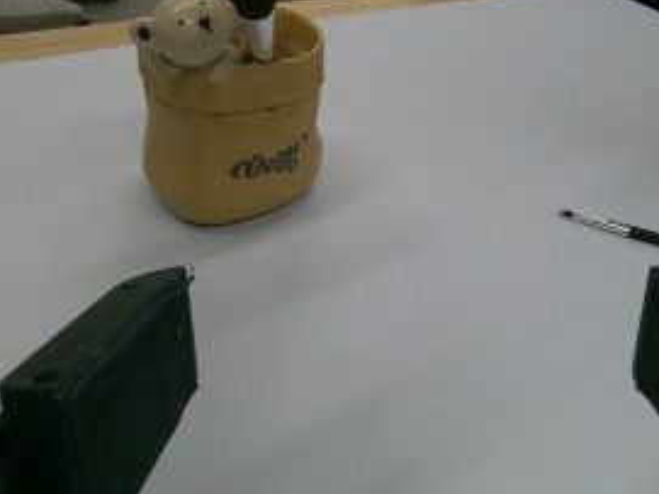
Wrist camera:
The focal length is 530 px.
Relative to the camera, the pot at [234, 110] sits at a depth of 8.5 in.
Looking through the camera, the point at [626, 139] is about 13.8 in away.
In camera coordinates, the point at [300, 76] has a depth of 8.8 in.
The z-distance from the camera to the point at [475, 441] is 7.2 in.
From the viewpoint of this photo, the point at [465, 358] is 8.2 in away.
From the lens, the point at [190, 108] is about 8.4 in away.
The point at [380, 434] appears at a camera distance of 7.2 in.
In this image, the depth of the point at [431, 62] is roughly 16.2 in.
